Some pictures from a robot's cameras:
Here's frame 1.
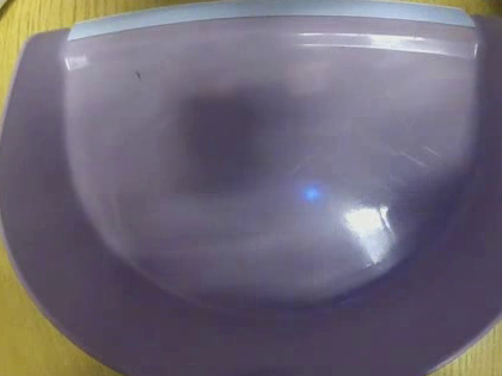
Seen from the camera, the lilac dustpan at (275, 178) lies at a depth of 5.8 in.
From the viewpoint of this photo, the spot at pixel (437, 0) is 6.5 in away.
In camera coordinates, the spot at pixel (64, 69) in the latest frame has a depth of 5.9 in.
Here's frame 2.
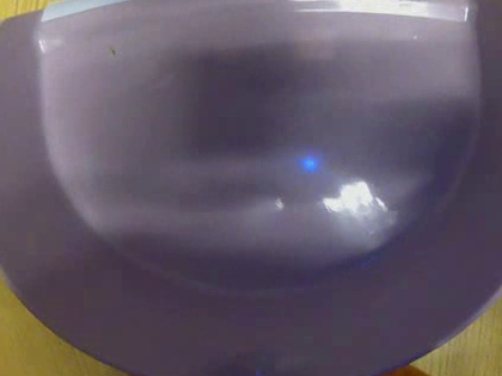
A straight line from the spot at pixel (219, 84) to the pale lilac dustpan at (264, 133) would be 1.0 in long.
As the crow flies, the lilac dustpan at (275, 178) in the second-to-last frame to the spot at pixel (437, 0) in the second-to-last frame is 5.7 in.
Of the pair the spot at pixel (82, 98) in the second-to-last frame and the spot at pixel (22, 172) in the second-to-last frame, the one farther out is the spot at pixel (82, 98) in the second-to-last frame.
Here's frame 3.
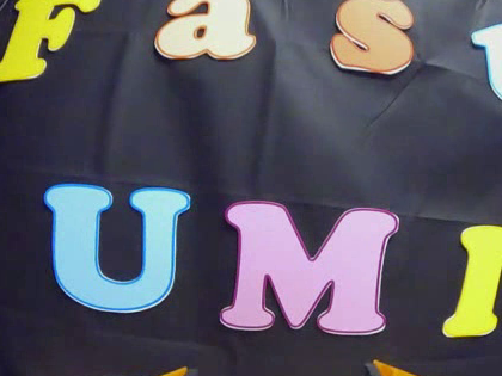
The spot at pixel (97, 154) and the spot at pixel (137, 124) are 3.3 in apart.
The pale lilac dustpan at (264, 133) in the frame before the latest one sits 5.3 in from the camera.
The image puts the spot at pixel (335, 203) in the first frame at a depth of 5.7 in.
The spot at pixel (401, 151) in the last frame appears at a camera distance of 21.1 in.
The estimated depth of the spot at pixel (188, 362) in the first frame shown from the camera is 4.4 in.
